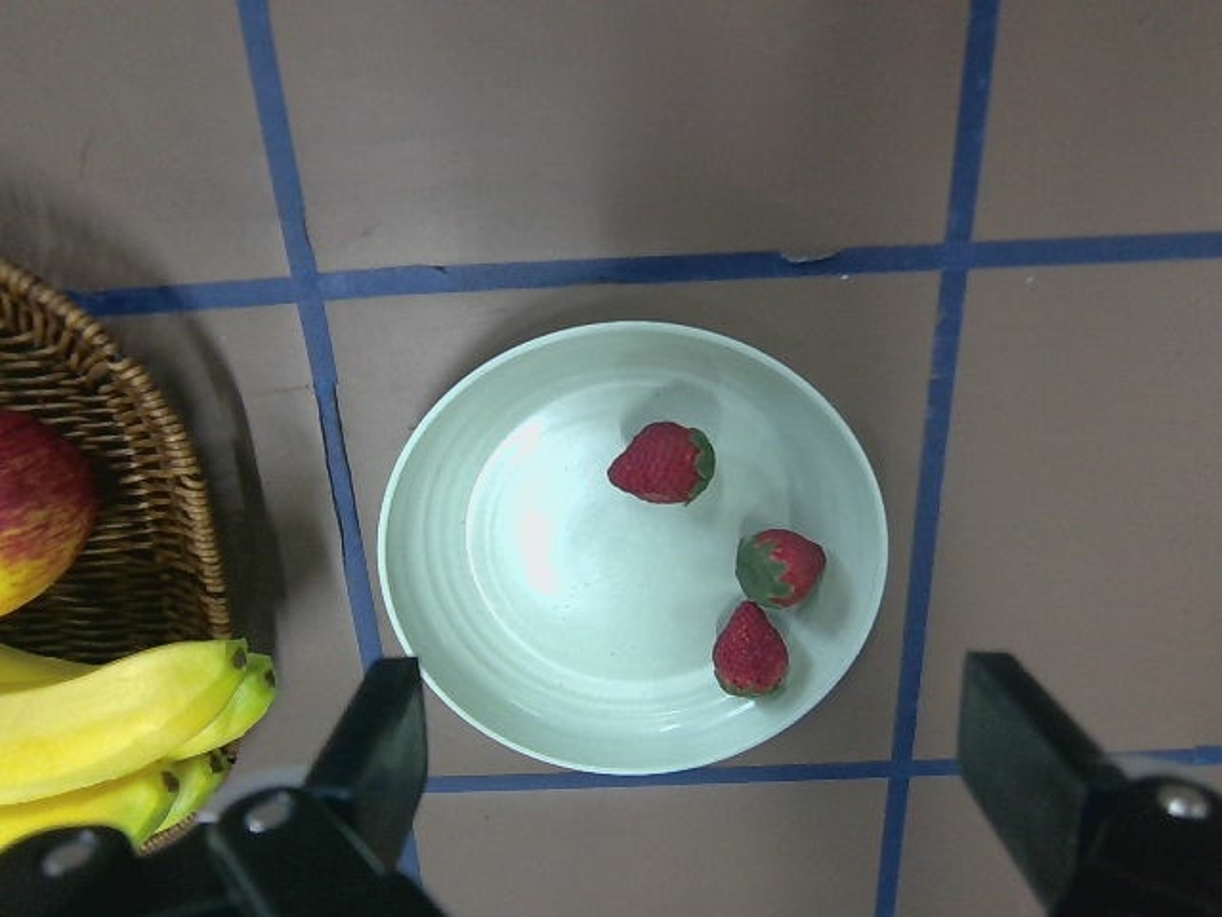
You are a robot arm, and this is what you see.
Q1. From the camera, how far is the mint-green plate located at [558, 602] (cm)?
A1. Estimated at 37.3 centimetres.

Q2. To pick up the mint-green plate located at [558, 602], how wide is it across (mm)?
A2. I'd estimate 196 millimetres.

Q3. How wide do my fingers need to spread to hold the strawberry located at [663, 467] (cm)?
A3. 3.1 centimetres

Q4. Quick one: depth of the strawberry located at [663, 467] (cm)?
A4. Depth: 31.4 centimetres.

